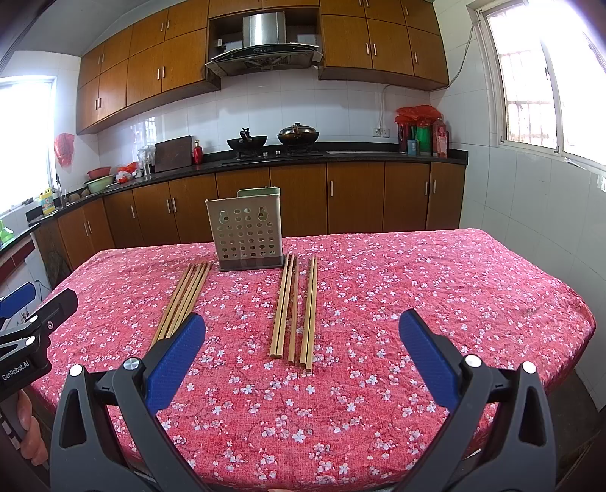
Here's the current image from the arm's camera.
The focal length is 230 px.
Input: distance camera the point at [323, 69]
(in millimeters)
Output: 1414 millimeters
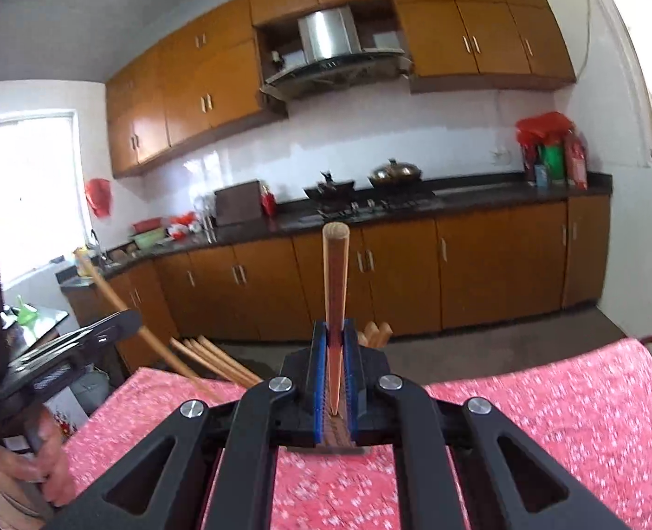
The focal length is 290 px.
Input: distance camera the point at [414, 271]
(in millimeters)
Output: 1422 millimeters
